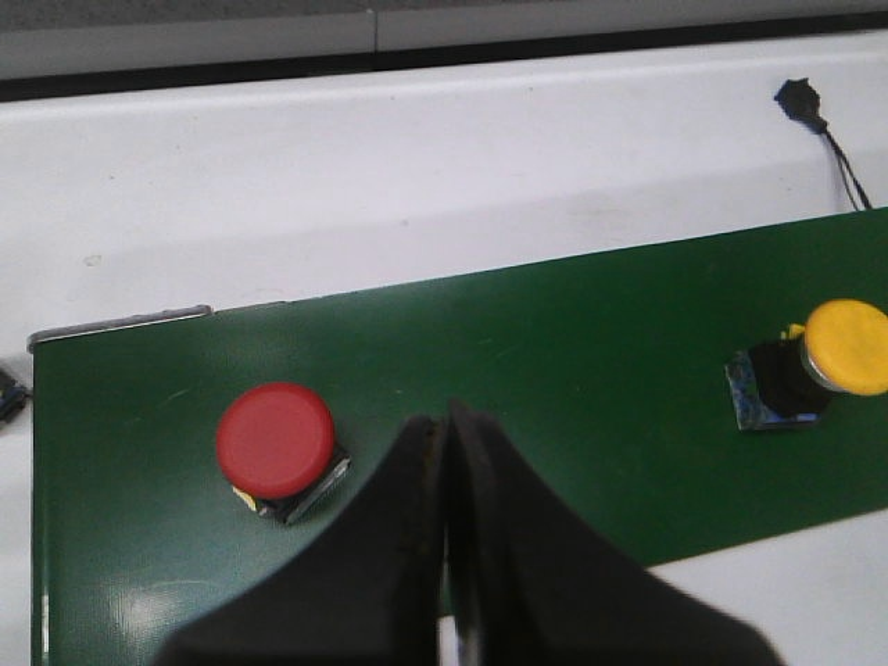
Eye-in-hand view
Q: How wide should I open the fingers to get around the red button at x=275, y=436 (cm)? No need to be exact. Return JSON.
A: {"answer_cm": 4}
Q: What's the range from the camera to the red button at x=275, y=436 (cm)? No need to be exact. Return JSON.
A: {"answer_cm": 24}
